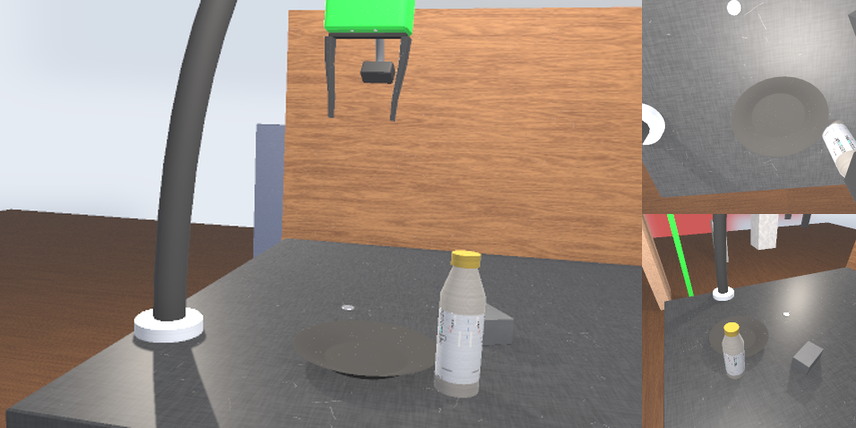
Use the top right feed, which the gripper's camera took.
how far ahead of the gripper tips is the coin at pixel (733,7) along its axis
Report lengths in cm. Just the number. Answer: 29
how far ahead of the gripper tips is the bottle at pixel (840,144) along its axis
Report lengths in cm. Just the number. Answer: 22
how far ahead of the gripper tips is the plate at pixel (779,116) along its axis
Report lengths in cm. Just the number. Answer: 29
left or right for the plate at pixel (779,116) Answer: right
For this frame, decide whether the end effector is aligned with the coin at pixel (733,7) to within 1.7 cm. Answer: nope
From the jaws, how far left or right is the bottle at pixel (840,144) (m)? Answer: right: 0.17
